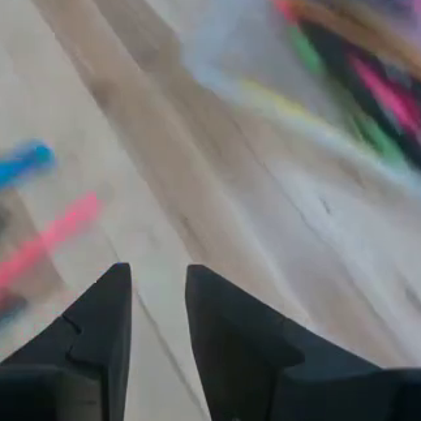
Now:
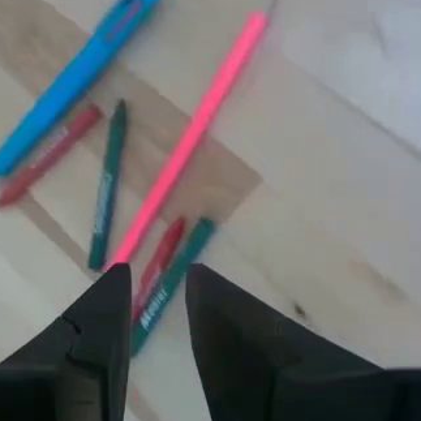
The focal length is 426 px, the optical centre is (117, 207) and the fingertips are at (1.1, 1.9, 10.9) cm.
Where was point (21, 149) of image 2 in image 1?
out of view
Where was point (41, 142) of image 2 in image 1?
out of view
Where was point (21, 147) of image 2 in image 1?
out of view
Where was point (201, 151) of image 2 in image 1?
[39, 258]
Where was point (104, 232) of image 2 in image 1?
out of view
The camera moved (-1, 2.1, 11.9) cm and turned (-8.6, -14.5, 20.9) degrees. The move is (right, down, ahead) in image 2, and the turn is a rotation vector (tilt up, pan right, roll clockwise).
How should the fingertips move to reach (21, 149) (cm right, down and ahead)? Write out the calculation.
Match in image 1: out of view, so can't triangulate
Estimated depth ≈ 23.8 cm
Right of the camera = (x - centre x) × depth / focal length = (21 - 117) × 23.8 / 426 = -5.4 cm
Down from the camera = (y - centre y) × depth / focal length = (149 - 207) × 23.8 / 426 = -3.2 cm
From the fingertips = (right, down, depth) - fingertips = (-5.4, -3.2, 23.8) - (1.1, 1.9, 10.9) = (-6.5, -5.1, 12.9) cm
Between the fingers? no
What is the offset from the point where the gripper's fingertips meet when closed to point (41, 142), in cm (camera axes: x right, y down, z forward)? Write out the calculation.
Match in image 1: out of view, so can't triangulate
Estimated depth ≈ 24.0 cm
Right of the camera = (x - centre x) × depth / focal length = (41 - 117) × 24.0 / 426 = -4.3 cm
Down from the camera = (y - centre y) × depth / focal length = (142 - 207) × 24.0 / 426 = -3.7 cm
From the fingertips = (right, down, depth) - fingertips = (-4.3, -3.7, 24.0) - (1.1, 1.9, 10.9) = (-5.4, -5.6, 13.1) cm
Between the fingers? no
